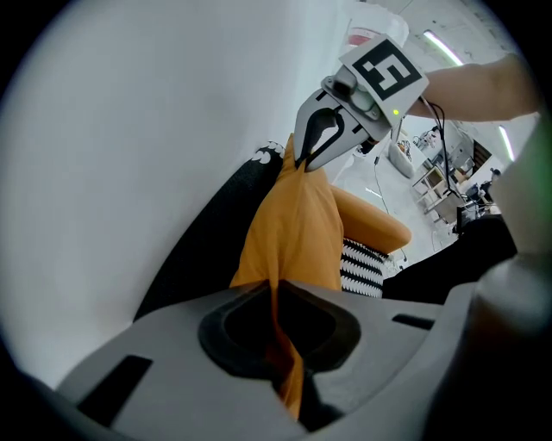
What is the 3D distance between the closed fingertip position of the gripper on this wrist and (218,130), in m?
0.21

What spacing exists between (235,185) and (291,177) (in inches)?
4.69

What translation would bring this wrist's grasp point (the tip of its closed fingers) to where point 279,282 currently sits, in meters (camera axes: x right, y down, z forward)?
(-0.004, -0.002, -0.012)

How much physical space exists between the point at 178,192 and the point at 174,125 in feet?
0.27

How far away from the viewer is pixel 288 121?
0.45m

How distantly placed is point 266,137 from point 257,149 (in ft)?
0.19

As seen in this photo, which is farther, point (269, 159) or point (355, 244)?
point (355, 244)

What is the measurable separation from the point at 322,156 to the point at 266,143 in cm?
22.2

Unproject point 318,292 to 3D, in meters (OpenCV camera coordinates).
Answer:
(0.027, 0.046, 0.071)

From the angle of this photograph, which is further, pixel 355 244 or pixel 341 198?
pixel 355 244

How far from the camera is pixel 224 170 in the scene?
22.5 cm

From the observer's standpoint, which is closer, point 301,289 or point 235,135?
point 301,289

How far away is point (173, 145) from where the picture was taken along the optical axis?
0.349 ft

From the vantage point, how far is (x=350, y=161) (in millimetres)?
702

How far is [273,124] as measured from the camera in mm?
336

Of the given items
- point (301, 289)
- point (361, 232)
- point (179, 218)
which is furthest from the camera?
point (361, 232)

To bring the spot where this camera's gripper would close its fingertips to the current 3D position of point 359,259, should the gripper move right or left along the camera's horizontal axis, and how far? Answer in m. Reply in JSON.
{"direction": "right", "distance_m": 0.352}

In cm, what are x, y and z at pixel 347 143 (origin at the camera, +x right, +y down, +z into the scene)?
(9.4, -9.7, 14.2)

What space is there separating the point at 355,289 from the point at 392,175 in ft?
8.21

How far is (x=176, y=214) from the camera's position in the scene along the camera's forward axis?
0.15m

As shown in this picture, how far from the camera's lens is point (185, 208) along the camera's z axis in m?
0.17

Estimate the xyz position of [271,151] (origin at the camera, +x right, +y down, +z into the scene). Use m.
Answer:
(-0.007, -0.165, 0.297)

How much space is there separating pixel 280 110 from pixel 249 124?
0.19 meters

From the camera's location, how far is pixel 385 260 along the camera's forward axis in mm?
506

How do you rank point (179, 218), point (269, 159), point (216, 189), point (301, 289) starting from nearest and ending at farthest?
point (301, 289)
point (179, 218)
point (216, 189)
point (269, 159)

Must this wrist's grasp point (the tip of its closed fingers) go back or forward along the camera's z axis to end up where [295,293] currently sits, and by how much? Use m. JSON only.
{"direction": "back", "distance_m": 0.032}

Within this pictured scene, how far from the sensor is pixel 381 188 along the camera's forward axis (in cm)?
147.7
